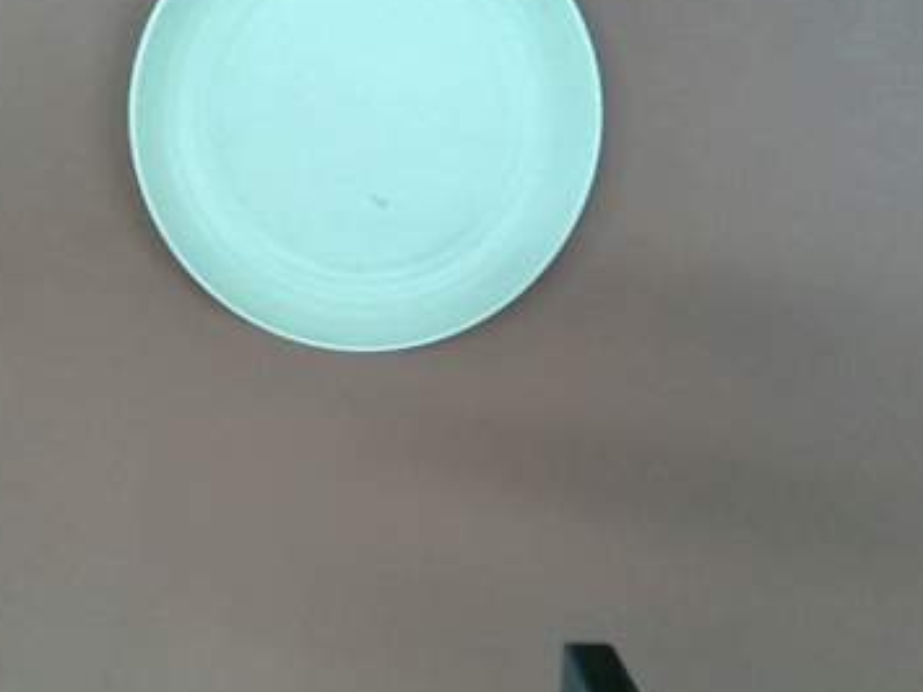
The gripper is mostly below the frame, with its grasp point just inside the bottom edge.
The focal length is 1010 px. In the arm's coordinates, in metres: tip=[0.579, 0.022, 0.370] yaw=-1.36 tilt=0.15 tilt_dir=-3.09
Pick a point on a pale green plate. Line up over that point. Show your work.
Pale green plate: at (365, 113)
Going straight down, the gripper lands at: (329, 229)
Error right in the picture ≈ 0.018 m
Error up in the picture ≈ 0.059 m
Picture right, in the arm's axes = (cos(yaw), sin(yaw)) = (cos(-1.36), sin(-1.36)) = (0.209, -0.978)
Picture up, in the arm's axes = (-sin(yaw), cos(yaw)) = (0.978, 0.209)
Move = error right × picture right + error up × picture up = 0.018 × (0.209, -0.978) + 0.059 × (0.978, 0.209) = (0.061, -0.005) m
Target = tip + move = (0.579, 0.022) + (0.061, -0.005) = (0.640, 0.017) m
Length of the move = √(0.061² + (-0.005)²) = 0.061 m
Lined up before moving (within 0.02 m)? 0.061 ≥ 0.02, so no
